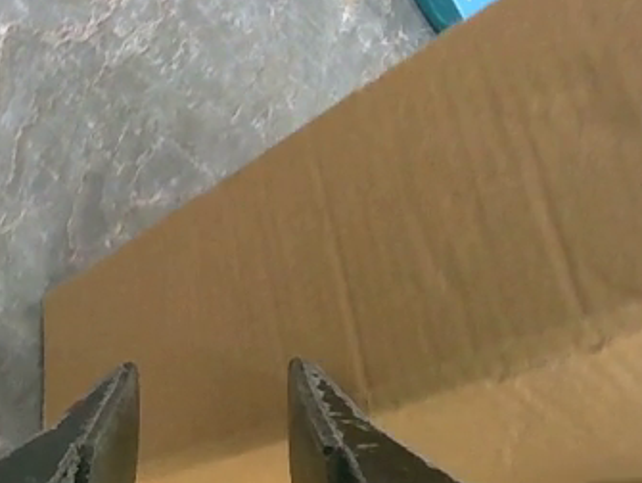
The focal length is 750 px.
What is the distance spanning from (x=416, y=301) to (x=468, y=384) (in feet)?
0.056

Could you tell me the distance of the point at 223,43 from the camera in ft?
1.091

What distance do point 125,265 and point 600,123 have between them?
4.86 inches

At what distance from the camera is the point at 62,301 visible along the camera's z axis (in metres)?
0.213

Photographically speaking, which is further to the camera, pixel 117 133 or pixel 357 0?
pixel 357 0

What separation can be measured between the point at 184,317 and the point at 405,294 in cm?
6.2

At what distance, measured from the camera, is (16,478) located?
85mm

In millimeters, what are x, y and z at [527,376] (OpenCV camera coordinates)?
(34, 23, 129)

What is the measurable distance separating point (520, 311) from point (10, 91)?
181 mm

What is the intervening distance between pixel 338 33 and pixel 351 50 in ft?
0.041

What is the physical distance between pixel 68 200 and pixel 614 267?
0.177 meters

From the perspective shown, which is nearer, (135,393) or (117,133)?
(135,393)

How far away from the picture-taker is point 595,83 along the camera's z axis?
12.4 cm

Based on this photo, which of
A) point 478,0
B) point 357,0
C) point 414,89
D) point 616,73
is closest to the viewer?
point 616,73

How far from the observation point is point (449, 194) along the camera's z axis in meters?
0.137

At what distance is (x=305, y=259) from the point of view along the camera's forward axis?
0.157m

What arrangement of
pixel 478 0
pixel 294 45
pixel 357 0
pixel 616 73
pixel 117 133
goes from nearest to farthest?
pixel 616 73 → pixel 117 133 → pixel 294 45 → pixel 357 0 → pixel 478 0

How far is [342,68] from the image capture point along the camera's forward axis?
40.8 centimetres

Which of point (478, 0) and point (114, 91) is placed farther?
point (478, 0)

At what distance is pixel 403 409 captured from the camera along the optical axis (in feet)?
0.456

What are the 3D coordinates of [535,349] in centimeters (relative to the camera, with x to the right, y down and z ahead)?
(3.4, 1.7, 12.3)

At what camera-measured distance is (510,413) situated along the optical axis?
0.147 metres

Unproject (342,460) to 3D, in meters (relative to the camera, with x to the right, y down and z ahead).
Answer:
(0.003, 0.028, 0.096)
